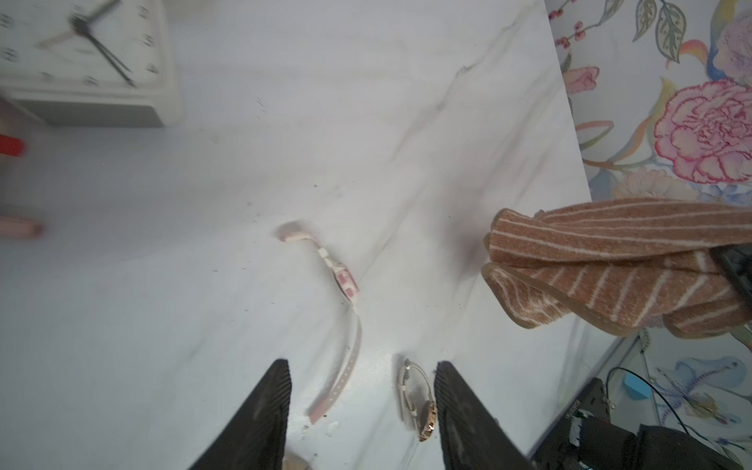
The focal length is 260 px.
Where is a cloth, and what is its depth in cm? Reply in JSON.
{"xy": [615, 261], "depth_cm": 18.9}
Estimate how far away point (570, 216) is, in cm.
22.6
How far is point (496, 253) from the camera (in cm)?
24.0
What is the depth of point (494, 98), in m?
0.388
